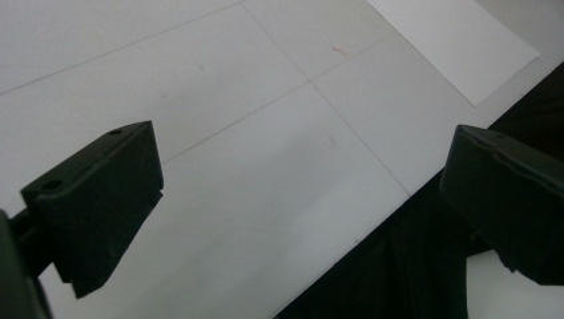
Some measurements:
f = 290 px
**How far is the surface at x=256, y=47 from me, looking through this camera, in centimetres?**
22 cm

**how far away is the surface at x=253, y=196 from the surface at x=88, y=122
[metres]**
0.11 m

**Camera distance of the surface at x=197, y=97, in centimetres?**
19 cm

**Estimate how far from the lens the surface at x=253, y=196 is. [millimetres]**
175 mm

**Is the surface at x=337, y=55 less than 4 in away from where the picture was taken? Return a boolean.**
false

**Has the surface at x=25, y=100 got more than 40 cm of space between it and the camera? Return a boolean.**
false

